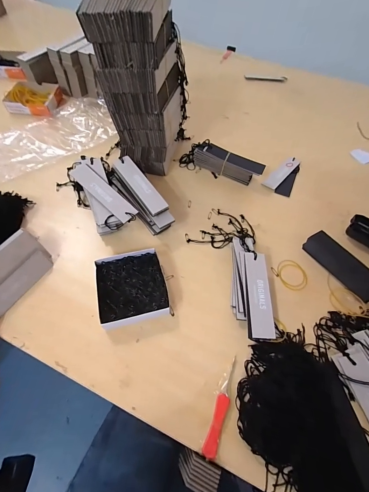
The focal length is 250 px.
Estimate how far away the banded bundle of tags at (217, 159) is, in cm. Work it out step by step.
Edge pixels: (189, 151), (261, 175)
True size ~ 16.4 cm
Size in pixels = sqrt((261 - 189)**2 + (175 - 151)**2) = 76 px
Depth = focal length * true size / size in pixels = 250 * 16.4 / 76 = 53.9 cm
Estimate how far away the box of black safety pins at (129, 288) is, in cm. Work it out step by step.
Edge pixels: (97, 298), (166, 283)
True size ~ 10.7 cm
Size in pixels = sqrt((166 - 97)**2 + (298 - 283)**2) = 71 px
Depth = focal length * true size / size in pixels = 250 * 10.7 / 71 = 37.7 cm
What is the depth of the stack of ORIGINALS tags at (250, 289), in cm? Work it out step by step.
Edge pixels: (238, 238), (251, 340)
True size ~ 15.7 cm
Size in pixels = sqrt((251 - 238)**2 + (340 - 238)**2) = 103 px
Depth = focal length * true size / size in pixels = 250 * 15.7 / 103 = 38.1 cm
